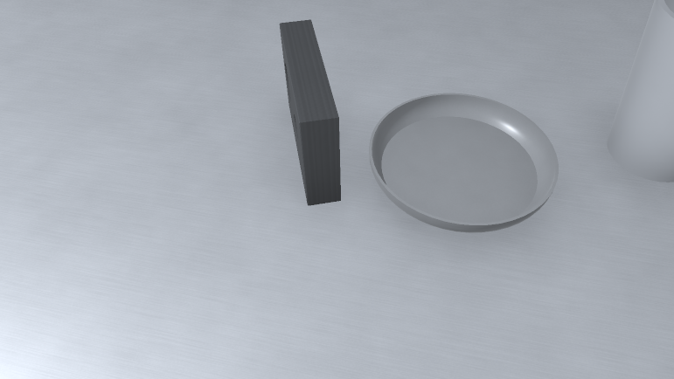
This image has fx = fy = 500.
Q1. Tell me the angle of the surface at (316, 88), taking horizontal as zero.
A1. 0°.

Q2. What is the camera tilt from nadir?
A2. 41°.

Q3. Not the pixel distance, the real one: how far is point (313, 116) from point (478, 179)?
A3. 11.6 centimetres.

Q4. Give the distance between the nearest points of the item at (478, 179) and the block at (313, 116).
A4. 2.0 centimetres.

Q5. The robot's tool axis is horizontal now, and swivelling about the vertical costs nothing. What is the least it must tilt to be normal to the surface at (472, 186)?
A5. 90°.

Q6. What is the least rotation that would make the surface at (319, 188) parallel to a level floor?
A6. 90°.

